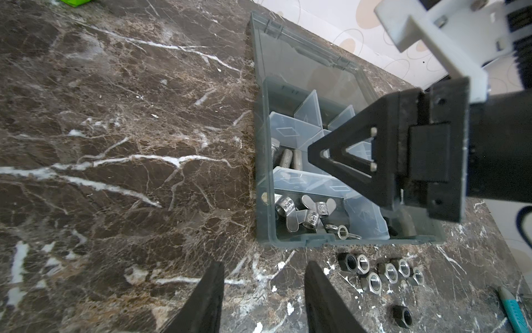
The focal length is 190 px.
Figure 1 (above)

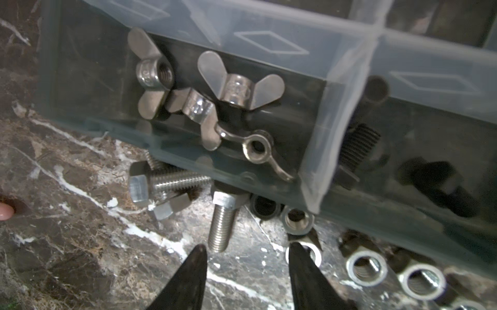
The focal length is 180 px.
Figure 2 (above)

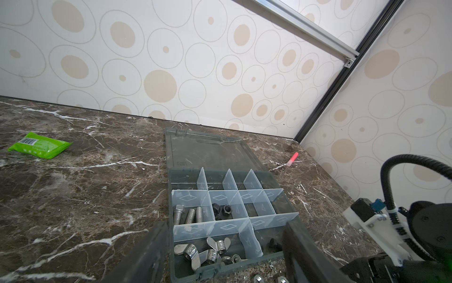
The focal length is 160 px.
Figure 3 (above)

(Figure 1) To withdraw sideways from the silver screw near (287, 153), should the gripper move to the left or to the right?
left
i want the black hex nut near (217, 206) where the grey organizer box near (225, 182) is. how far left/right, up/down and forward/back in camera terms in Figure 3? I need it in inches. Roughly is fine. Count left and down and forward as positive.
(-1, -1, +3)
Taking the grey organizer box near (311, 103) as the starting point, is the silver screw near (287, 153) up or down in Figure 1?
down
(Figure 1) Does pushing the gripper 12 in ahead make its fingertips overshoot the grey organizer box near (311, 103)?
yes
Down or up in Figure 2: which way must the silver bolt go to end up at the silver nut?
down
